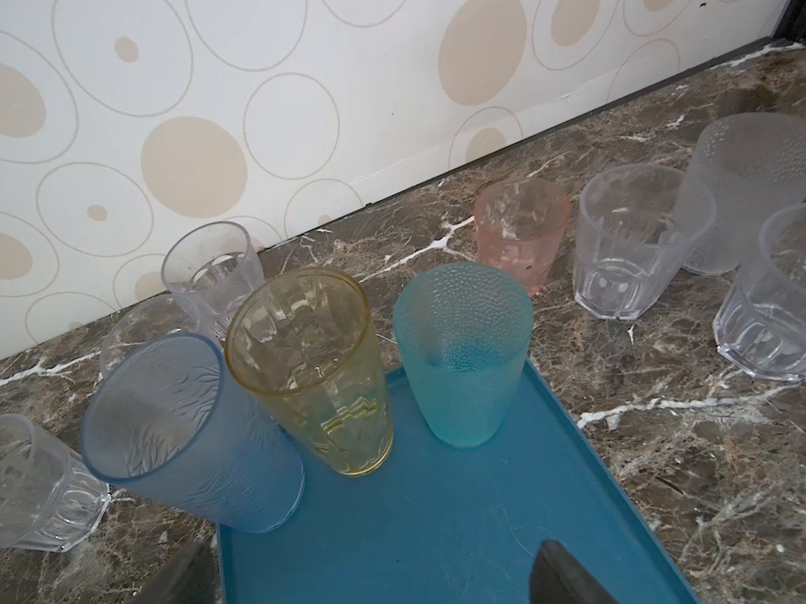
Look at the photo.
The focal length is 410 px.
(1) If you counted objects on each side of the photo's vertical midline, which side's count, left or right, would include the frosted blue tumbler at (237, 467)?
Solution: Left
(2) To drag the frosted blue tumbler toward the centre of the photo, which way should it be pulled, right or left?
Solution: Right
